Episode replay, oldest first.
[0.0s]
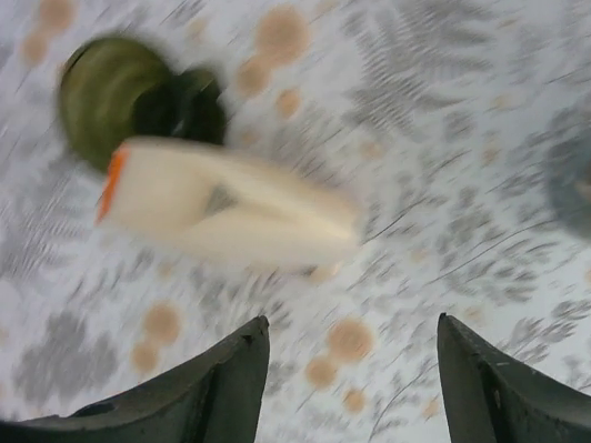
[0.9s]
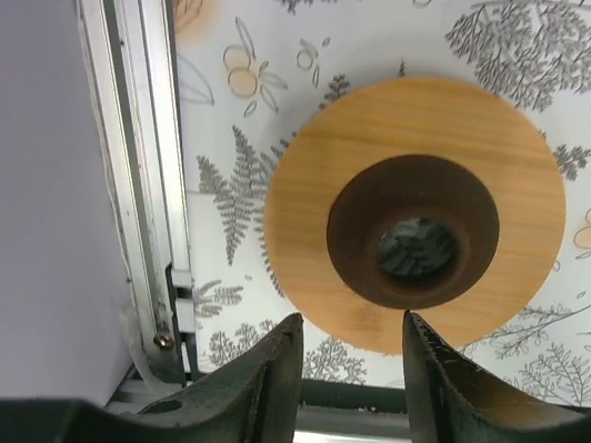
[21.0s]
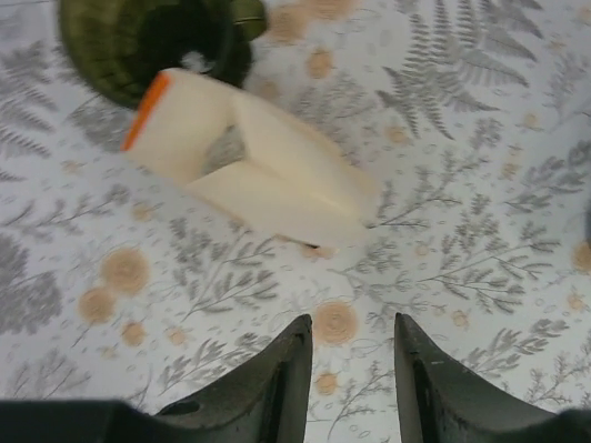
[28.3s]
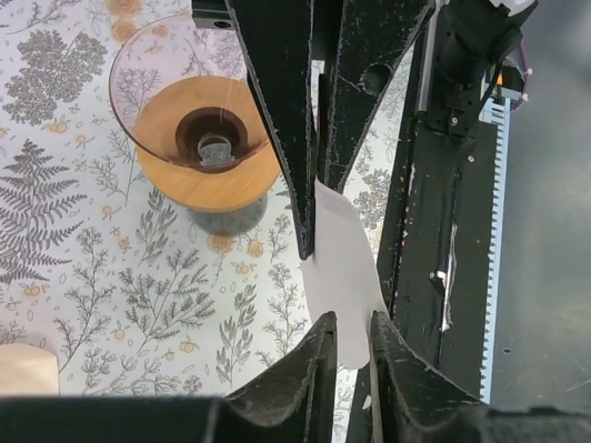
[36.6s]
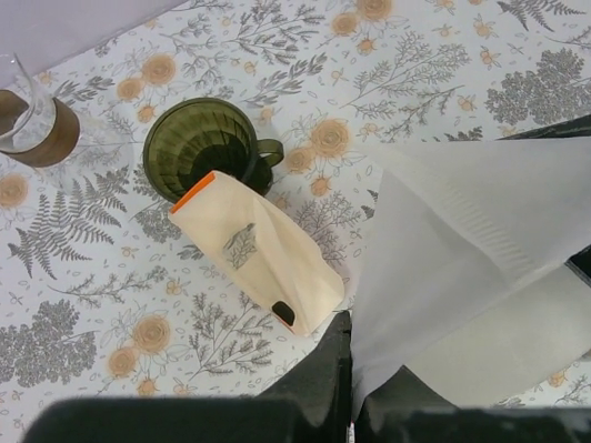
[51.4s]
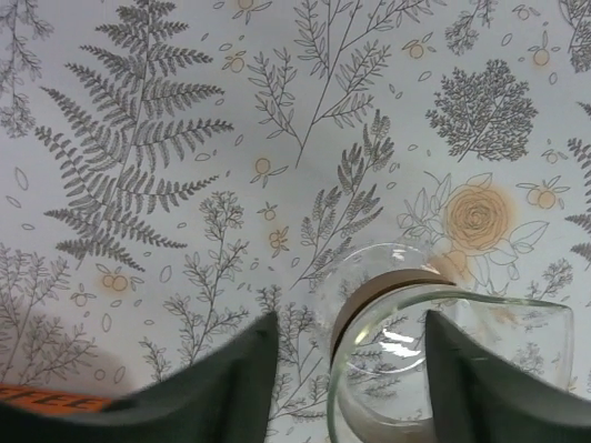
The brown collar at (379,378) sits thirteen centimetres from the gripper's fingertips.
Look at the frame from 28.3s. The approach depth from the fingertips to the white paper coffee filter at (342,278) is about two centimetres.
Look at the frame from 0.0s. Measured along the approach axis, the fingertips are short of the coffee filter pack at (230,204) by thirteen centimetres.
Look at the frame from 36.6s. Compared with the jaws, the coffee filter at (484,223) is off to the right.
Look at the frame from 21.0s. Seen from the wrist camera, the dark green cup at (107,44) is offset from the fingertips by sixteen centimetres left.
